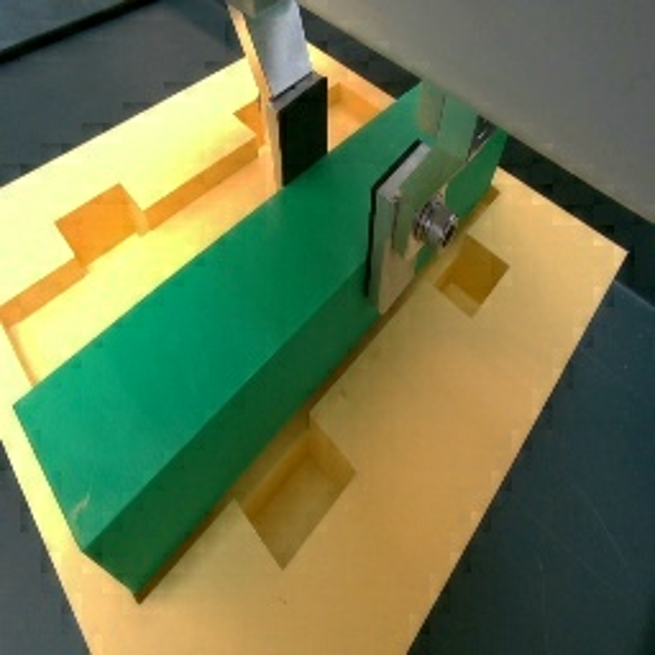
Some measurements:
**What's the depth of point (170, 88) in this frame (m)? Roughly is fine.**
0.34 meters

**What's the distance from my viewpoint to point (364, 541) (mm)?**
121 millimeters

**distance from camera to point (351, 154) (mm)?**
150 millimeters

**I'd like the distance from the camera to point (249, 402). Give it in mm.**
108 millimeters

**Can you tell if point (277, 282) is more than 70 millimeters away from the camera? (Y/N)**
Y

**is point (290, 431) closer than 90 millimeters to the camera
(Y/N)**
N

